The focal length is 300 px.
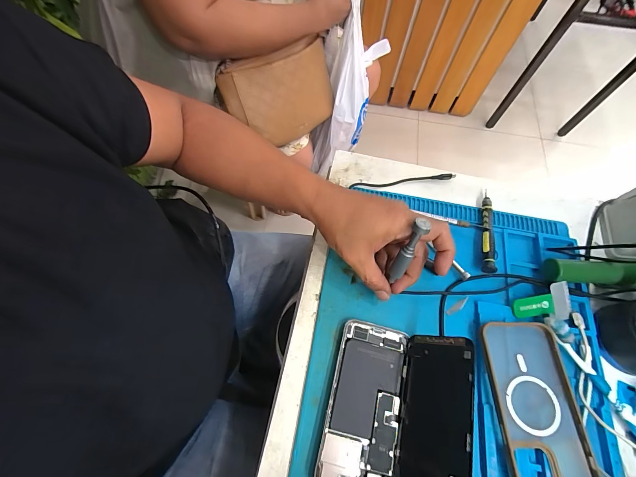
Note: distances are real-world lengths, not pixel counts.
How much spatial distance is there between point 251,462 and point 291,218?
89.2 centimetres

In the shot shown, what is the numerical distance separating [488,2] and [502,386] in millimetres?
1340

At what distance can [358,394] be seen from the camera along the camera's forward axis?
0.315 m

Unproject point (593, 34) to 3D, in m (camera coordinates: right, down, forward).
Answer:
(1.558, -1.156, 1.715)

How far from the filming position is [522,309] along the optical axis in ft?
1.182

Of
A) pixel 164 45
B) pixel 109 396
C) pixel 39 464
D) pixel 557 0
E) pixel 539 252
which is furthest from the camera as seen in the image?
pixel 557 0

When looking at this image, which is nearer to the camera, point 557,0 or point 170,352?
point 170,352

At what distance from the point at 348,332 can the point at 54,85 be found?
331 mm

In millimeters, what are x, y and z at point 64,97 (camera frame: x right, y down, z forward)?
(-179, -100, 214)

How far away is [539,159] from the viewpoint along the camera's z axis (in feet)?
4.391

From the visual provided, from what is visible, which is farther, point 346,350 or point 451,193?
point 451,193

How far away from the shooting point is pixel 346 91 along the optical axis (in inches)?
29.19

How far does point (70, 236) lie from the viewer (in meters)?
0.212

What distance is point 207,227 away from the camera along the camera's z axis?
20.23 inches

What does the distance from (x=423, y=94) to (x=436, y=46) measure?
0.246m

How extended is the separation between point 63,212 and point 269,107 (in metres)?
0.533

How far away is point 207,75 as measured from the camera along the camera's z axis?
0.641 m

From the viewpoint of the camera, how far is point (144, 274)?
0.294 m

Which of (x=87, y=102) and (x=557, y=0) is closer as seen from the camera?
(x=87, y=102)

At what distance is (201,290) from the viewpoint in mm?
382

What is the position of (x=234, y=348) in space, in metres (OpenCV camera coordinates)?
(-0.133, 0.175, 0.480)

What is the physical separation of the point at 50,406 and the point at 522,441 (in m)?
0.406

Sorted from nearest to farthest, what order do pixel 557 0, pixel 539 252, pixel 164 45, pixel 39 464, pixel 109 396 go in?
1. pixel 39 464
2. pixel 109 396
3. pixel 539 252
4. pixel 164 45
5. pixel 557 0
